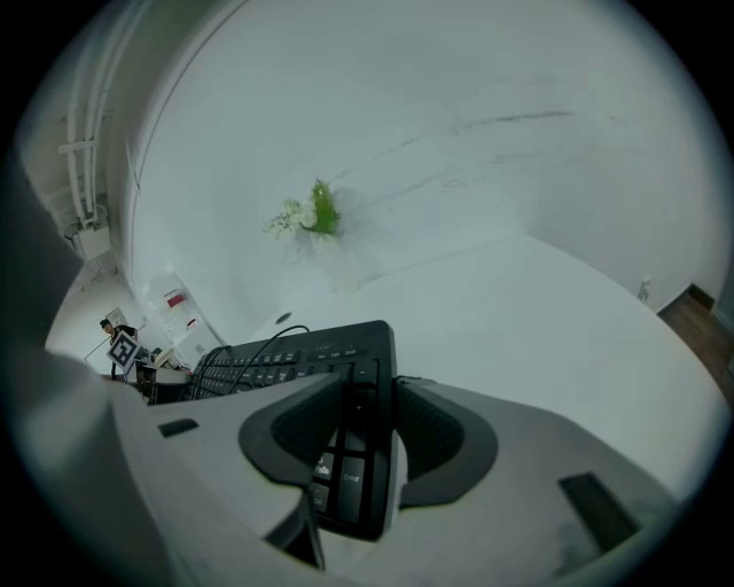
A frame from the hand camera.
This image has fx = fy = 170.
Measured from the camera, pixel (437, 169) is 14.3 in away.
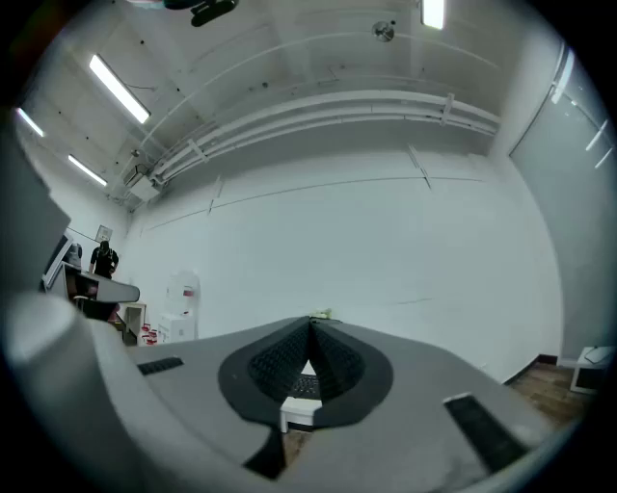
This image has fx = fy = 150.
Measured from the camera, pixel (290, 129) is 52.8 in away.
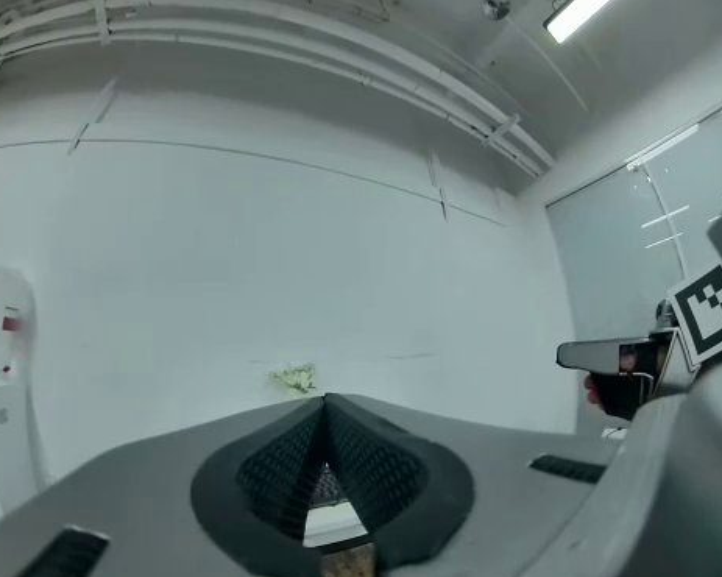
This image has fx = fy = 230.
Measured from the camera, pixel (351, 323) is 47.4 in away.
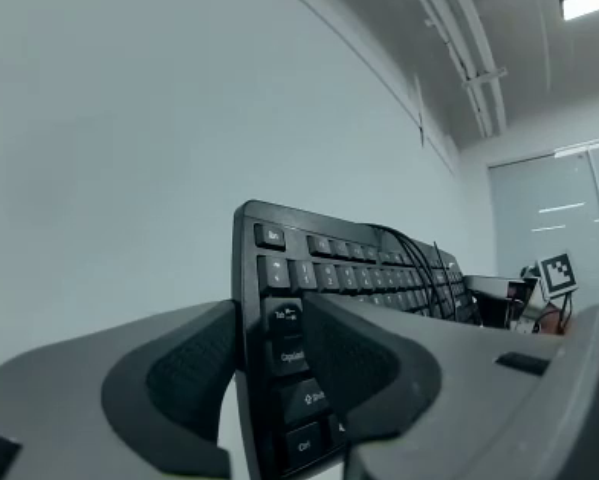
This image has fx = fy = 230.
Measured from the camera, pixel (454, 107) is 93.8 in away.
